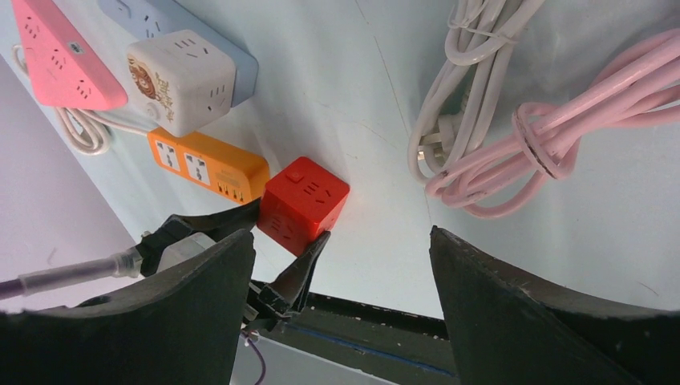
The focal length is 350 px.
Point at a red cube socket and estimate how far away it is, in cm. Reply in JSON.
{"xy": [305, 192], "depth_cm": 30.9}
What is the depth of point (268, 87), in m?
0.310
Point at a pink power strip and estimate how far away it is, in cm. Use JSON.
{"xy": [74, 83], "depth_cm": 41.9}
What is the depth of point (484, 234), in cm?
27.9
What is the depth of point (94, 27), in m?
0.394
